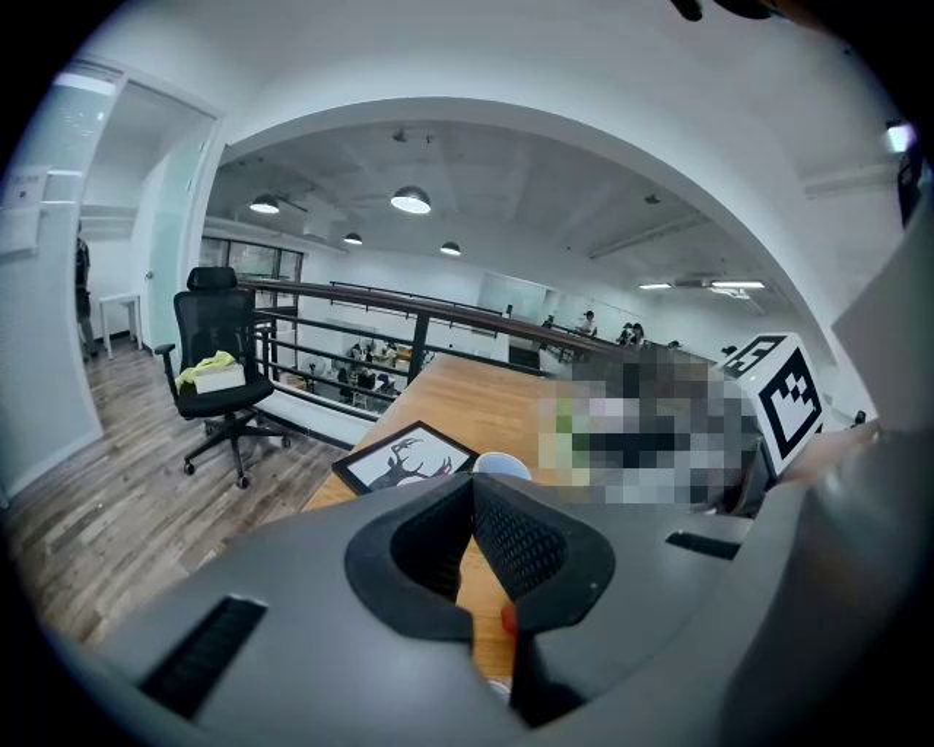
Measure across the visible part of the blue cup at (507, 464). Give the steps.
Actual size ≈ 7.3 cm
Endpoints: (476, 460), (528, 468)
Apparent size = √((528 - 476)² + (468 - 460)²) = 53 px
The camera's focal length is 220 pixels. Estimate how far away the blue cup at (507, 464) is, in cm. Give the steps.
Depth = focal length × actual size / apparent size = 220 × 7.3 / 53 = 30.3 cm
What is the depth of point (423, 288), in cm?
638.4
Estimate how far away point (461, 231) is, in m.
5.595
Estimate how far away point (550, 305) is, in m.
6.226
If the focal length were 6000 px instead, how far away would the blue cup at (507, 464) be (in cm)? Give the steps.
Depth = focal length × actual size / apparent size = 6000 × 7.3 / 53 = 826.4 cm
